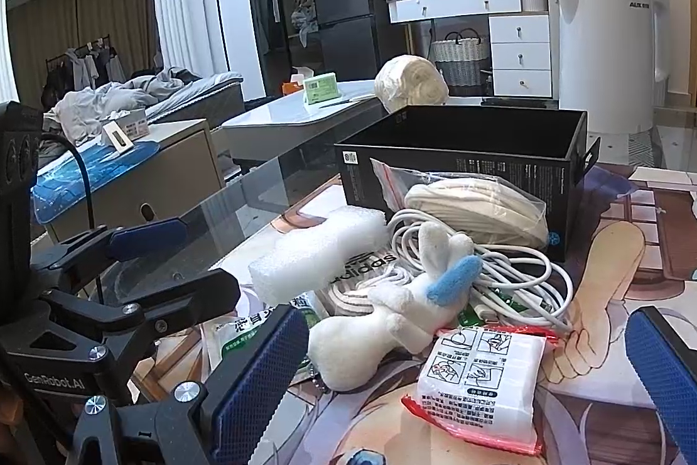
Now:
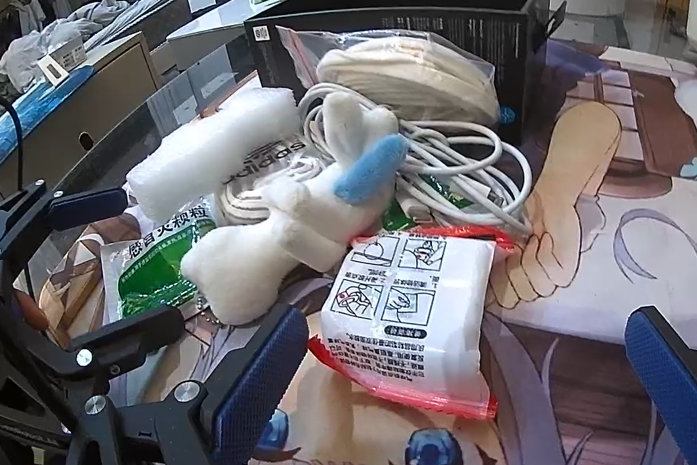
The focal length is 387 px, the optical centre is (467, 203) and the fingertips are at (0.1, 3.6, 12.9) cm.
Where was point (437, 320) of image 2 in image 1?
[504, 386]
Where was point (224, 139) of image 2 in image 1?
[334, 248]
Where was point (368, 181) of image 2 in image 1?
[452, 289]
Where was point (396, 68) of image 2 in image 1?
[471, 204]
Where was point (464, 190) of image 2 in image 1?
[522, 299]
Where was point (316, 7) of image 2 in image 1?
[397, 141]
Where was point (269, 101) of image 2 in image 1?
[365, 220]
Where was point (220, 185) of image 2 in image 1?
[328, 283]
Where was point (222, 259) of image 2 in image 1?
[338, 340]
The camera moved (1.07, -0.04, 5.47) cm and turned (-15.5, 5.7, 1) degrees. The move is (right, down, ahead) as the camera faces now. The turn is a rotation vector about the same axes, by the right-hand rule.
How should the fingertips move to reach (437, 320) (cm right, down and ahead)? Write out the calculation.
In image 1: (504, 386)
Lens distortion: too large to triangulate
Depth by eye: about 10.6 cm
Right of the camera = (x - centre x) * depth / focal length = (437 - 467) * 10.6 / 387 = -0.8 cm
Down from the camera = (y - centre y) * depth / focal length = (320 - 203) * 10.6 / 387 = 3.2 cm
From the fingertips = (right, down, depth) - fingertips = (-0.8, 3.2, 10.6) - (0.1, 3.6, 12.9) = (-0.9, -0.4, -2.3) cm
Between the fingers? yes
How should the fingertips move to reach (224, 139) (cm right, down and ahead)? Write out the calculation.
In image 1: (334, 248)
Lens distortion: too large to triangulate
Depth by eye: about 14.2 cm
Right of the camera: about -10.6 cm
Down from the camera: about -2.8 cm
From the fingertips = (right, down, depth) - fingertips = (-10.6, -2.8, 14.2) - (0.1, 3.6, 12.9) = (-10.7, -6.4, 1.3) cm
Between the fingers? no
